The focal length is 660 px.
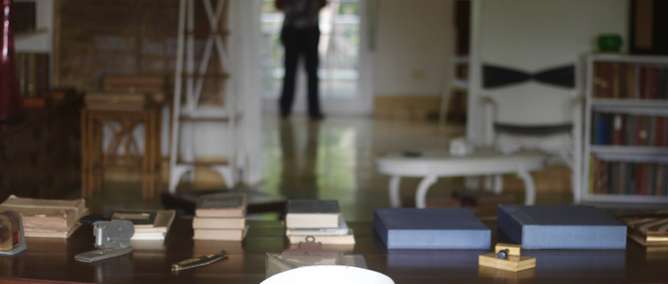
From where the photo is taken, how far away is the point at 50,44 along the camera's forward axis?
4672 mm

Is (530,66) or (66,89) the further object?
(530,66)

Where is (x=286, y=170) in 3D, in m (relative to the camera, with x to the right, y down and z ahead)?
(-0.39, 0.24, 5.45)

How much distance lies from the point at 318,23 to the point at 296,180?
3.65 m

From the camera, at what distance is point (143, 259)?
1.51 metres

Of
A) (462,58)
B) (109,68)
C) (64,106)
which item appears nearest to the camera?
(64,106)

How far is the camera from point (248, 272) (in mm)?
1440

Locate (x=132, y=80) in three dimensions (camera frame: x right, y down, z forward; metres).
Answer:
(-1.37, -0.42, 4.52)

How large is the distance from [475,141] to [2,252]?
415cm

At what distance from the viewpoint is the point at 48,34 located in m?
4.62

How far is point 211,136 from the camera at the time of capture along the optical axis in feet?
16.4

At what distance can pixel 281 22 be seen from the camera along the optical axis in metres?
9.23

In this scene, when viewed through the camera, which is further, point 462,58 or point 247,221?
point 462,58

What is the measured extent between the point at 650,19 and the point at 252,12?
2.79 meters

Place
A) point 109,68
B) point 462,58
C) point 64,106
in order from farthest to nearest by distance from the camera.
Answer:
point 462,58 → point 109,68 → point 64,106

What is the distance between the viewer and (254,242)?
5.50 ft

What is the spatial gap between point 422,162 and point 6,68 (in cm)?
215

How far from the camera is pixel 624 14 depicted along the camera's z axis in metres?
4.96

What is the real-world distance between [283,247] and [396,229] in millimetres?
284

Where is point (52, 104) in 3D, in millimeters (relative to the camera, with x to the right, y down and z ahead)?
(-1585, -212, 3740)

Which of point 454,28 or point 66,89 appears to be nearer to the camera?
point 66,89

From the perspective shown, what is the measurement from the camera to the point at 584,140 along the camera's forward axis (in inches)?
179

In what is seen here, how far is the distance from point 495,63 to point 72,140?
122 inches
